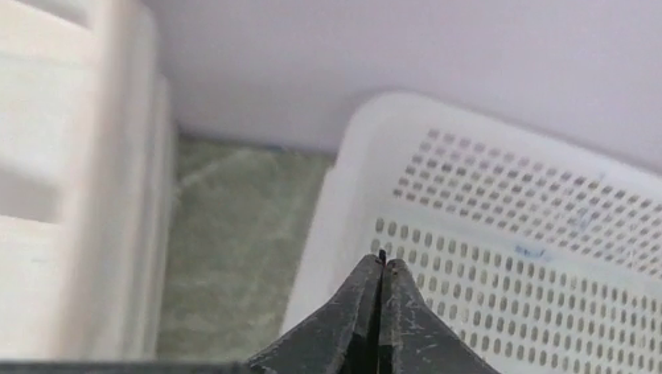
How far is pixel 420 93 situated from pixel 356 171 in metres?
0.074

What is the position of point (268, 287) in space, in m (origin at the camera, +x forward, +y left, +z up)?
(0.393, 0.040, -0.068)

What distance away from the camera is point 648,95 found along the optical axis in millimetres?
344

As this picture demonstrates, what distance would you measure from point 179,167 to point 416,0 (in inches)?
8.31

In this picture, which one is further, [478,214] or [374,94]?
[478,214]

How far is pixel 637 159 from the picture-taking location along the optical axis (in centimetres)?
43.4

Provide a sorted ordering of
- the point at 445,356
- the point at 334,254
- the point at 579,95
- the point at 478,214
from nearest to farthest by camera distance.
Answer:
the point at 445,356 < the point at 334,254 < the point at 579,95 < the point at 478,214

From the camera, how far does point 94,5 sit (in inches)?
7.42

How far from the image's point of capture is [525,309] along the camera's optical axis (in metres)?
0.421

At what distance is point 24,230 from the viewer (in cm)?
16.1

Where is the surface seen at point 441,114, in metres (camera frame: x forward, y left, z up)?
(0.346, -0.069, 0.045)

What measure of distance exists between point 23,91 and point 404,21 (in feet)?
0.595

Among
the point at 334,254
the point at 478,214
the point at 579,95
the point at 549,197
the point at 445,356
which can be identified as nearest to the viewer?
the point at 445,356

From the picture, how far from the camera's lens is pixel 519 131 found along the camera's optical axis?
13.81 inches

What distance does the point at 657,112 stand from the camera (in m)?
0.363

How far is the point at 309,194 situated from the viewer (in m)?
0.420

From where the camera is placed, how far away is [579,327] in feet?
1.392

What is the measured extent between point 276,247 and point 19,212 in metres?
0.243

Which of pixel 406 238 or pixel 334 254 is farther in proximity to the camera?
pixel 406 238

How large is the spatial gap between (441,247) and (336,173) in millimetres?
137

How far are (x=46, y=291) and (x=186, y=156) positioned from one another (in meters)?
0.259

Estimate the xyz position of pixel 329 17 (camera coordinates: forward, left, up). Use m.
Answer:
(0.296, 0.000, 0.086)

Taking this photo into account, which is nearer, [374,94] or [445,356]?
[445,356]
